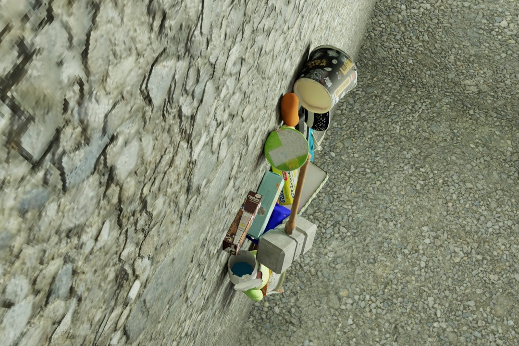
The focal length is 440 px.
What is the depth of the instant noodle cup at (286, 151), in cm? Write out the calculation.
Opposite edges: (286, 126), (286, 171)
Physical span: about 10.3 cm
Span in pixels = 171 - 126 = 45 px
Distance from the camera = focal length * physical span / span in pixels = 440 * 10.3 / 45 = 100.7 cm
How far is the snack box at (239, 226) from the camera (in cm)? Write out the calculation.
Opposite edges: (256, 192), (227, 252)
Physical span: about 15.0 cm
Span in pixels = sqrt((256 - 227)^2 + (252 - 192)^2) = 67 px
Distance from the camera = focal length * physical span / span in pixels = 440 * 15.0 / 67 = 98.5 cm
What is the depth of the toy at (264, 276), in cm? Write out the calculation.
Opposite edges: (256, 250), (248, 297)
Physical span: about 14.9 cm
Span in pixels = sqrt((256 - 248)^2 + (297 - 250)^2) = 48 px
Distance from the camera = focal length * physical span / span in pixels = 440 * 14.9 / 48 = 136.6 cm
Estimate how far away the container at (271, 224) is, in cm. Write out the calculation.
Opposite edges: (285, 206), (252, 242)
Physical span: about 13.6 cm
Span in pixels = sqrt((285 - 252)^2 + (242 - 206)^2) = 49 px
Distance from the camera = focal length * physical span / span in pixels = 440 * 13.6 / 49 = 122.1 cm
